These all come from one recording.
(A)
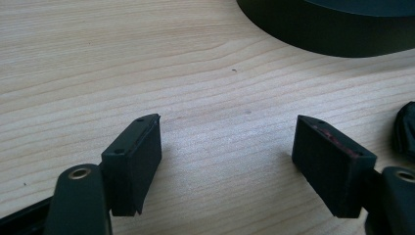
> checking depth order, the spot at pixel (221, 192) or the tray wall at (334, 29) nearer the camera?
The spot at pixel (221, 192).
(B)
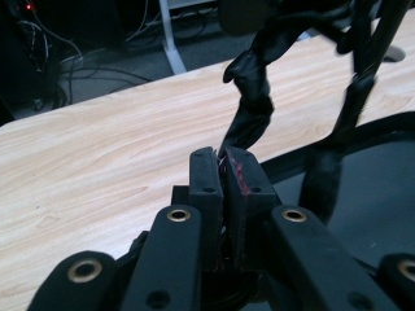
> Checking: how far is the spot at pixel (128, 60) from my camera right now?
1603 millimetres.
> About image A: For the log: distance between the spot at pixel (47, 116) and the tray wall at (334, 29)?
170 millimetres.
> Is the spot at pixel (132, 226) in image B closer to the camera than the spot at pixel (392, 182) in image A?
No.
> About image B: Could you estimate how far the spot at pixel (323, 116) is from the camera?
341 millimetres.
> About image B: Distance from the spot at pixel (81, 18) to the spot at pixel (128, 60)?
316 millimetres.
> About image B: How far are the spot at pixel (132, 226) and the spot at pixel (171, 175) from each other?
66 millimetres.
